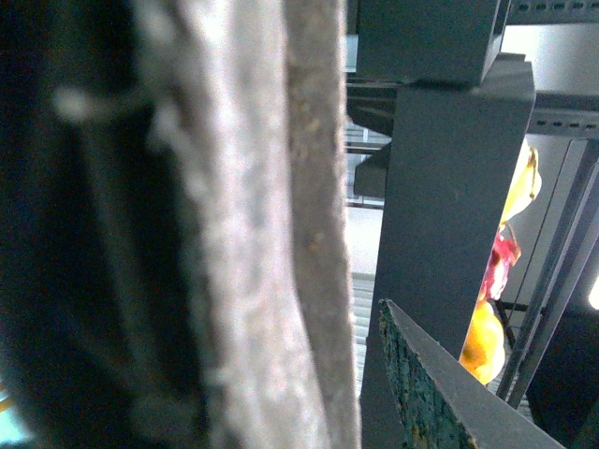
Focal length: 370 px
- depth reading for pixel (x=65, y=76): 5 cm
- pixel (x=458, y=413) depth value: 6 cm
- estimated depth of pixel (x=439, y=424): 7 cm
- depth of pixel (x=450, y=390): 7 cm
